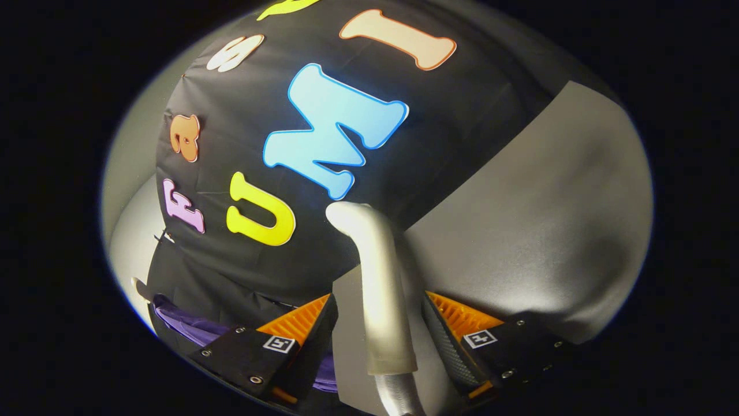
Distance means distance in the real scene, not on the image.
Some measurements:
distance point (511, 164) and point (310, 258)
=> 77.3 cm
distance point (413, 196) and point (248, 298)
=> 106.9 cm
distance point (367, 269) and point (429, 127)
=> 41.1 cm
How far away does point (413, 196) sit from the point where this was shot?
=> 53.8 cm
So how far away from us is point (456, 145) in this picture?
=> 42.7 cm
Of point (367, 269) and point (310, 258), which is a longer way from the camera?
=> Point (310, 258)
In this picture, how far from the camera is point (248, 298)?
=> 80.4 cm
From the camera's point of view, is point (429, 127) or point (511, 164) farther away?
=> Point (429, 127)
